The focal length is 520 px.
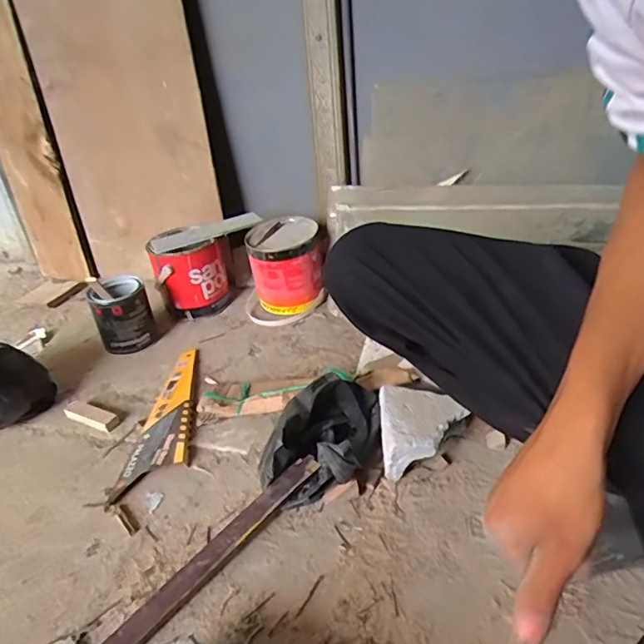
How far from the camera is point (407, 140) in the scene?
1094 millimetres

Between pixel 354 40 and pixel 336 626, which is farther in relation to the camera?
pixel 354 40

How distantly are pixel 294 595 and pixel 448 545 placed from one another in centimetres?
19.2

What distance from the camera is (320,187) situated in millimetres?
1152

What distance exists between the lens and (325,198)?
1.139 metres

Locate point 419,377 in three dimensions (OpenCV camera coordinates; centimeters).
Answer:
(15.6, 8.8, 82.4)

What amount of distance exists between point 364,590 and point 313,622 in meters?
0.066

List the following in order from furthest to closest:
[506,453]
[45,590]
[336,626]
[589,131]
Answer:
[589,131]
[506,453]
[45,590]
[336,626]

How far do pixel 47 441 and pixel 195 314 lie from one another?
39.1cm

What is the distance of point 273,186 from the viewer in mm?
1421

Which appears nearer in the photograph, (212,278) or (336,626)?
(336,626)

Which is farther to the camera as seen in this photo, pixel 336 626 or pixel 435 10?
pixel 435 10

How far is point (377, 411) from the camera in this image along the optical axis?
784 millimetres

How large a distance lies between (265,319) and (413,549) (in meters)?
0.601

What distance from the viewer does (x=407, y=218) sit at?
1068 millimetres

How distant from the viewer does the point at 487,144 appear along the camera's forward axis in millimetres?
1029

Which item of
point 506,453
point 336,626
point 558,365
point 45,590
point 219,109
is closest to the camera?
point 558,365

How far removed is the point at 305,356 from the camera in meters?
0.974

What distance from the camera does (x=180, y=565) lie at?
63.0 cm

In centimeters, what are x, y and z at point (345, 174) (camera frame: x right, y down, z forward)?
(5.2, -32.6, 114.0)

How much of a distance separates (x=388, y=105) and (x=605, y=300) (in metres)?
0.844

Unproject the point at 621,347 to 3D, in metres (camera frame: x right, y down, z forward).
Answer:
(0.202, 0.017, 0.348)

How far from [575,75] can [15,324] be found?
1.294 meters
